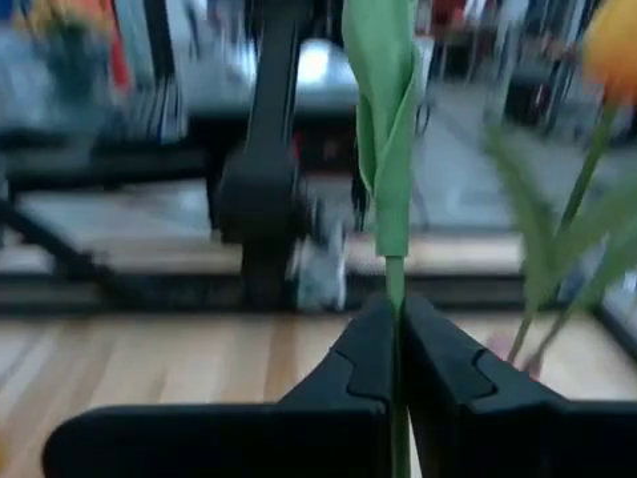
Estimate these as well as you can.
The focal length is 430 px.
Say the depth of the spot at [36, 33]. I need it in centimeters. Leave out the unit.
78.5

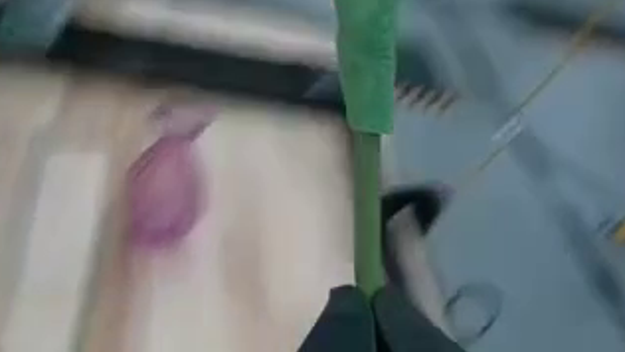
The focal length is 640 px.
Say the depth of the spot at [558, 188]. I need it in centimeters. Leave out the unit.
235.6

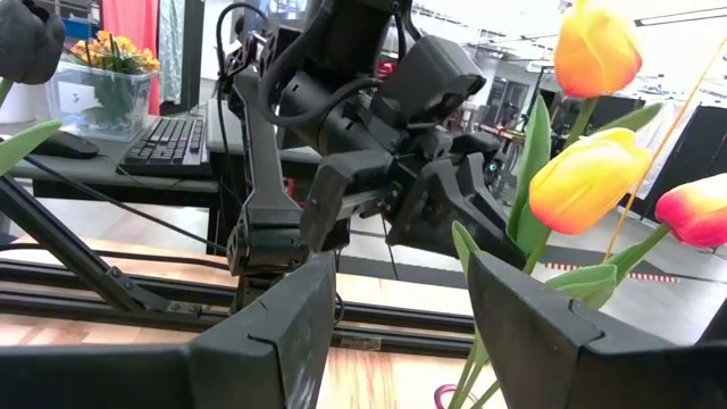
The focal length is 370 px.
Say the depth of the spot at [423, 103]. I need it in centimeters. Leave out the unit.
22.7

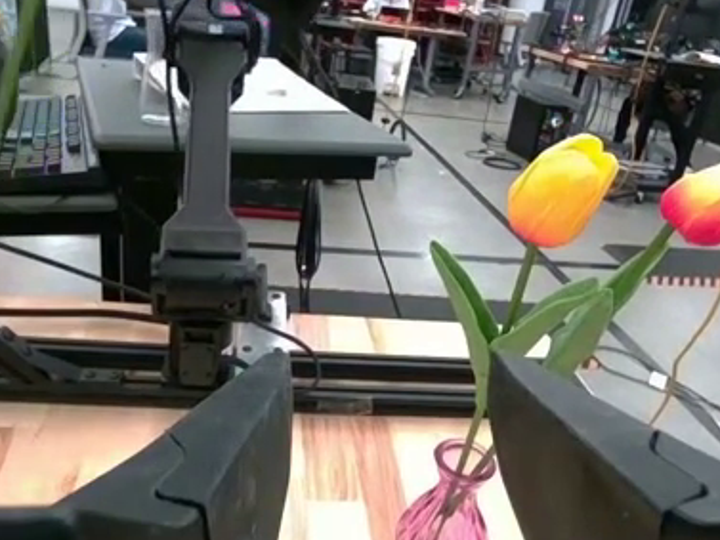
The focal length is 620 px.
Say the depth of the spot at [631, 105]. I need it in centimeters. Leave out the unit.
461.5

